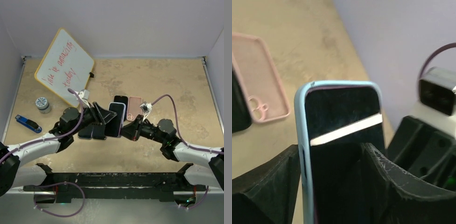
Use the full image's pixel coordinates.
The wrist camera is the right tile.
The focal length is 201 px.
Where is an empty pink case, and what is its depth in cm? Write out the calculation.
Position in the image: (256, 79)
Opposite edges: (241, 33), (274, 119)
Span in pixels = sqrt((274 - 241)**2 + (119 - 33)**2) = 92 px
Physical span ~ 15.7 cm
Depth = focal length * physical span / span in pixels = 201 * 15.7 / 92 = 34.3 cm
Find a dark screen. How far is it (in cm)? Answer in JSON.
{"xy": [341, 121], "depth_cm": 13.2}
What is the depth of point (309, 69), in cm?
45.5
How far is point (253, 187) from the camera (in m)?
0.071
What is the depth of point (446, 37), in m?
0.589
